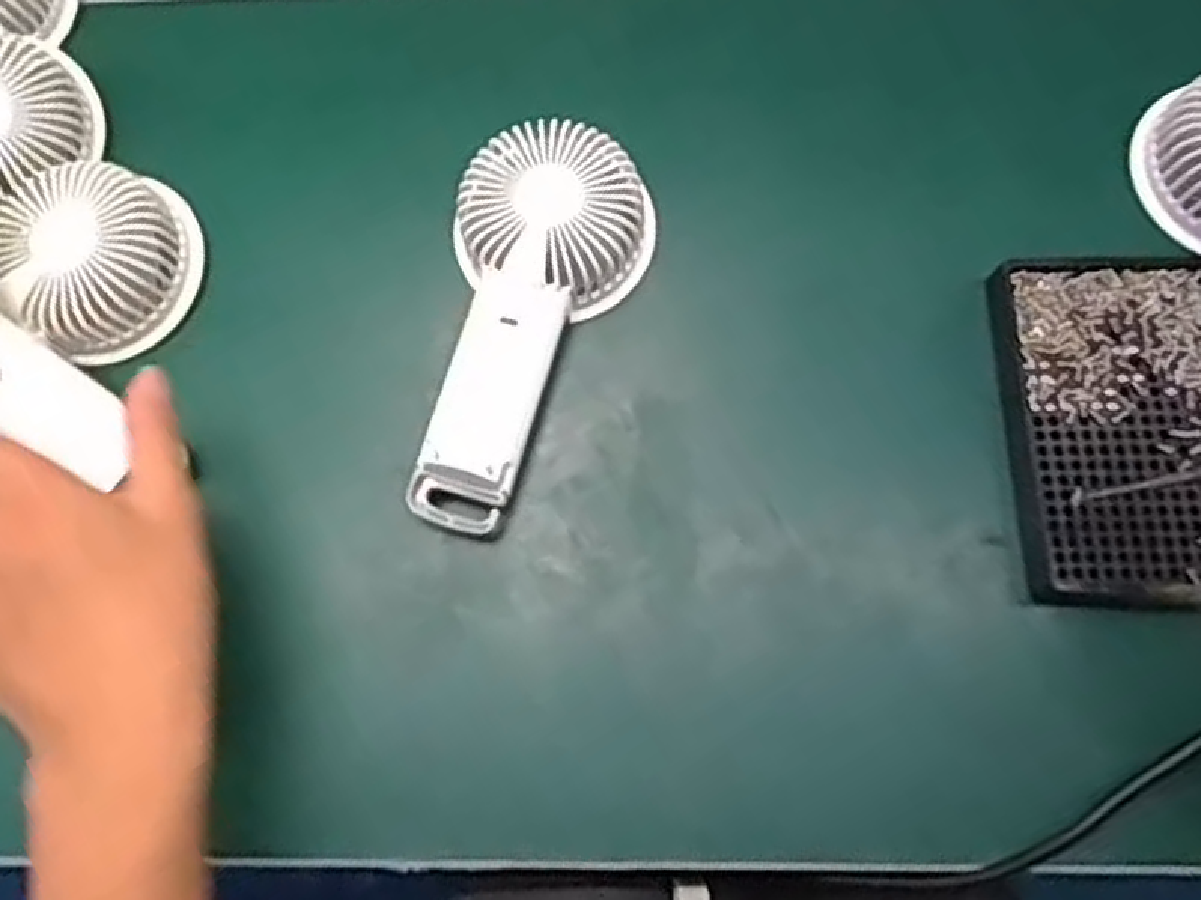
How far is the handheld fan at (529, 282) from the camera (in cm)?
46.4
